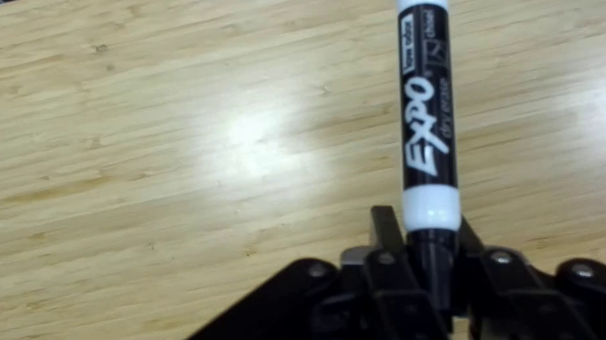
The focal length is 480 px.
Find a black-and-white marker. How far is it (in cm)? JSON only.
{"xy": [428, 154], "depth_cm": 14.7}
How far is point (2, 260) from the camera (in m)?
0.340
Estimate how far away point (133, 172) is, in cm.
33.4
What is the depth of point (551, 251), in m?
0.334
